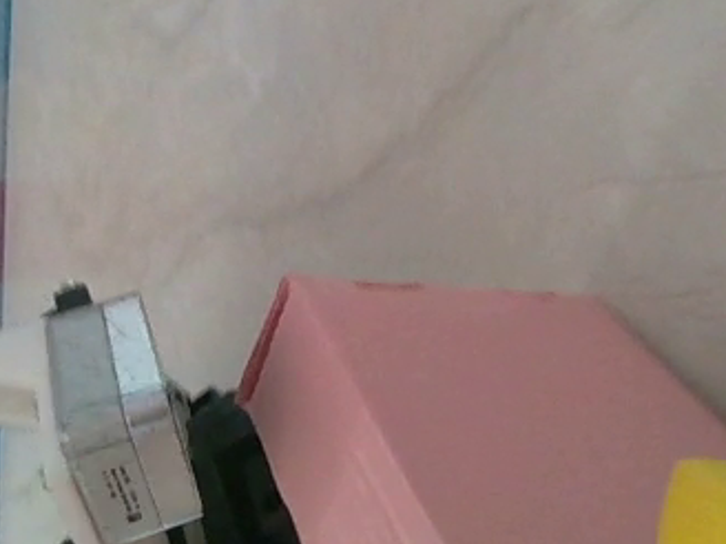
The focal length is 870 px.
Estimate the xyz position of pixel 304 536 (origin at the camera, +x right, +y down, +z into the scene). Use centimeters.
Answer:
(-1.3, 5.6, 19.0)

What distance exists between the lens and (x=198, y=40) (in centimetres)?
42.7

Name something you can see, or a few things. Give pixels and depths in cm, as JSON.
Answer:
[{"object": "paper box", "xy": [492, 443], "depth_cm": 17.6}]

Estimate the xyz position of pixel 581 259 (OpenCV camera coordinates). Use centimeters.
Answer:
(6.4, -0.4, 26.2)

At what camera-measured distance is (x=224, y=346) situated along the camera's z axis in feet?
1.381

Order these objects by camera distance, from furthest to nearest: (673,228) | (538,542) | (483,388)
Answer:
1. (673,228)
2. (483,388)
3. (538,542)

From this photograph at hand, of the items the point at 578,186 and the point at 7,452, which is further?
the point at 7,452

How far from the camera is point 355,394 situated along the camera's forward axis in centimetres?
17.7

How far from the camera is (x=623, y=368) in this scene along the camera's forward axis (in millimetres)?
221

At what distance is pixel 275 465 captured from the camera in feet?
0.670

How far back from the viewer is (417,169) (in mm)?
313

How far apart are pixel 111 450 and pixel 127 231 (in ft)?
1.103

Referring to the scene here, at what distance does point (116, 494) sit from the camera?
18.9 cm

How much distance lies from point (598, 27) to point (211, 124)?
0.731 feet

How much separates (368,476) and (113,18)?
0.414m

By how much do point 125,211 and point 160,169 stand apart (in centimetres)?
5.2

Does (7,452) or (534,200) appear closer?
(534,200)

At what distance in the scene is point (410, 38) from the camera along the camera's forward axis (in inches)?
12.22
